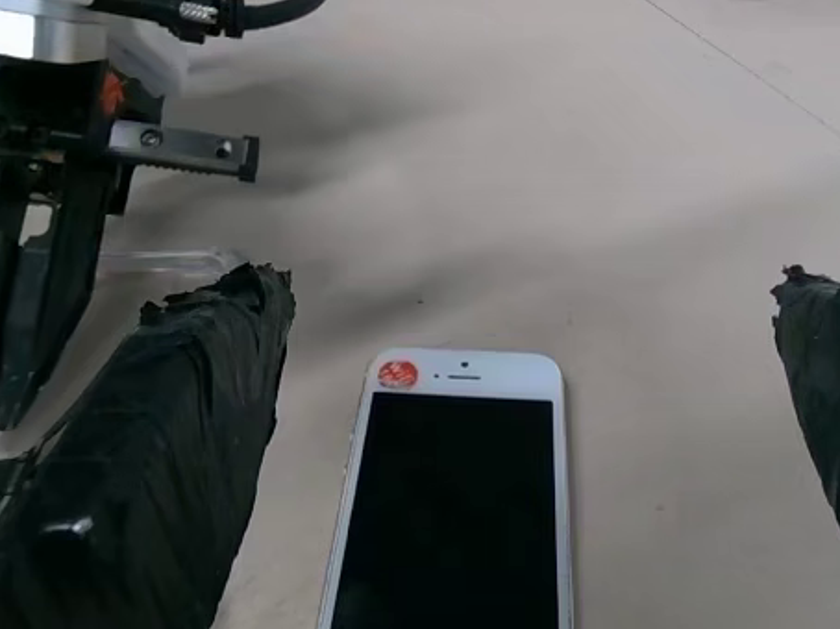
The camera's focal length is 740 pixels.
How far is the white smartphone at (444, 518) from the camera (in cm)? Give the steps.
Actual size ≈ 5.5 cm
Opposite edges: (337, 518), (570, 518)
Size in the image = 570 - 337 = 233 px
Depth = focal length · actual size / size in the image = 740 · 5.5 / 233 = 17.5 cm
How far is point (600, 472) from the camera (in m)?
0.18
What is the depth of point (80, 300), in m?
0.20
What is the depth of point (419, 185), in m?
0.26
